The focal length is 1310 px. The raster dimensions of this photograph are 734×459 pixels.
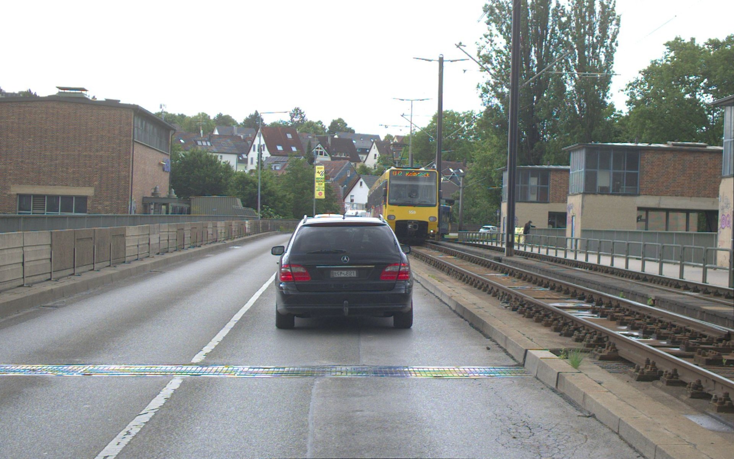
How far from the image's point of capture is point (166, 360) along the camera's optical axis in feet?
42.9

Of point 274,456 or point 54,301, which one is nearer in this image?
point 274,456

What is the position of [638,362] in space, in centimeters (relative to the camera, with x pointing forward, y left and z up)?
(1297, -271, -135)

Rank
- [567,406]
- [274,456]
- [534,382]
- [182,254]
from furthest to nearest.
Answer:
1. [182,254]
2. [534,382]
3. [567,406]
4. [274,456]

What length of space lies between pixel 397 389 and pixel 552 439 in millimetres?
2362

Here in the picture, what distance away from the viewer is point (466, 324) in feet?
58.2

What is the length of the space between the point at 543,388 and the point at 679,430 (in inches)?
119

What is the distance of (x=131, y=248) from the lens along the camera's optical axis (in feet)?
103

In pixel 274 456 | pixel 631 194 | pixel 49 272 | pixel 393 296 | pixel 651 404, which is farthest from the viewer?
pixel 631 194

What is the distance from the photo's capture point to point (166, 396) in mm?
10466

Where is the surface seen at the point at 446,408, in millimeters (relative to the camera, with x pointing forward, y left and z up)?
(10120, -632, -1407)

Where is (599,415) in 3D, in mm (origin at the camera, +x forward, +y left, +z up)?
(9447, -1694, -1362)

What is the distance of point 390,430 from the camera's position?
29.9ft

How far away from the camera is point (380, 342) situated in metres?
15.3

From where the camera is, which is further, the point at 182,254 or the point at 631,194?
the point at 631,194

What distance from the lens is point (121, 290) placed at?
24.5 meters

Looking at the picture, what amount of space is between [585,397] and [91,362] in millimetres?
5268

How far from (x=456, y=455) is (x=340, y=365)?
16.5ft

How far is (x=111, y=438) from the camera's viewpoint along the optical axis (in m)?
8.57

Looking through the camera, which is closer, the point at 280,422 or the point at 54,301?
the point at 280,422

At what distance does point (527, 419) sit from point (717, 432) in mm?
1928

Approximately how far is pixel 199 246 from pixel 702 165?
2978cm

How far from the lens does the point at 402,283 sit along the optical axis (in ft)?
51.8
